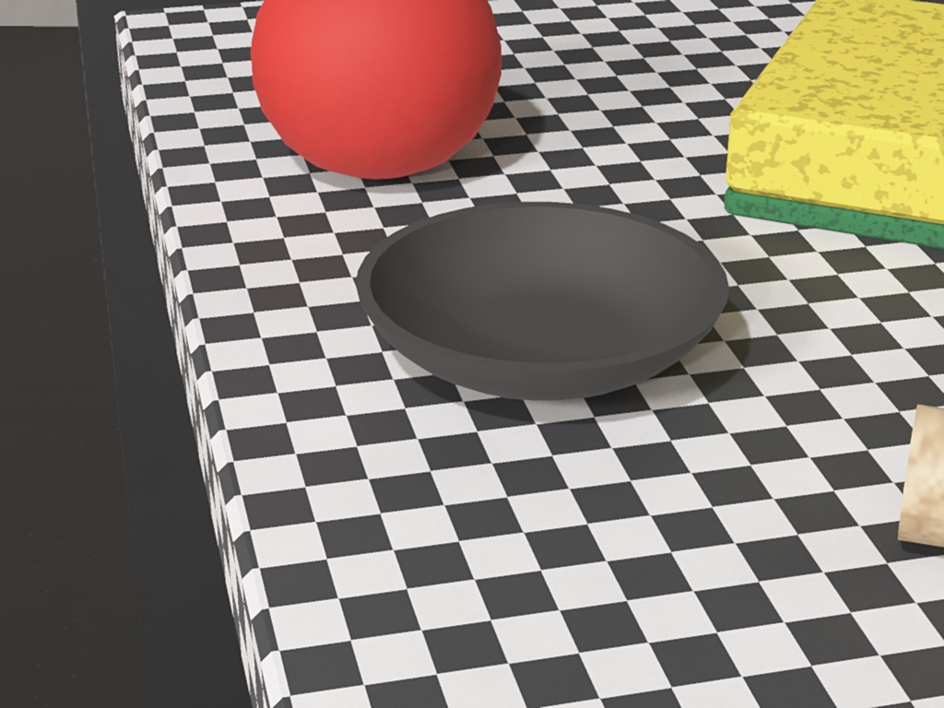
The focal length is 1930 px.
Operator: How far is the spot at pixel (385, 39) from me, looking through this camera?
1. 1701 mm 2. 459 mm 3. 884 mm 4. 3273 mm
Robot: 2
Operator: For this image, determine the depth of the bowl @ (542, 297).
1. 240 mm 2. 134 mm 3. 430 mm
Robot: 3
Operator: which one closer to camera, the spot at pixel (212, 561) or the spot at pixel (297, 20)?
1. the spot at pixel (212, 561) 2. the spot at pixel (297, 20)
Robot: 2
